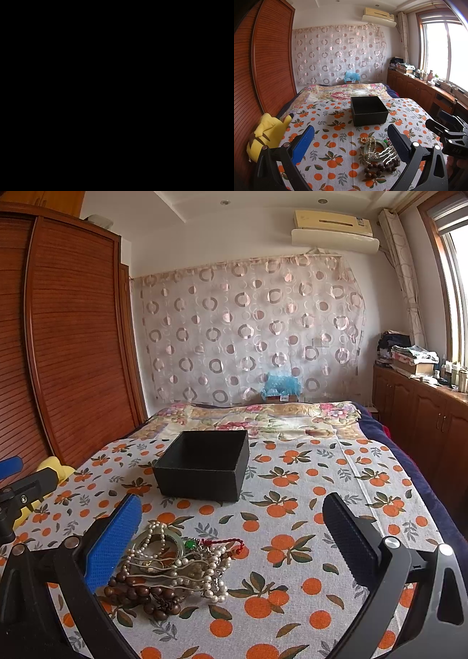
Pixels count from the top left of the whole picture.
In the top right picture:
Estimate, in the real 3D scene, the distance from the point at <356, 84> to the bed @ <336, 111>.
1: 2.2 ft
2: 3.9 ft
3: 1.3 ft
2
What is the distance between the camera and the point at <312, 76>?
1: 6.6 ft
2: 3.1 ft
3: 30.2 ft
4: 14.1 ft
1
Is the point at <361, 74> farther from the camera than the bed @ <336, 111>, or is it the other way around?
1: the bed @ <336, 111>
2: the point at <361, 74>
2
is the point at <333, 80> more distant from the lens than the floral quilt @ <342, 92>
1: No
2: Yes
2
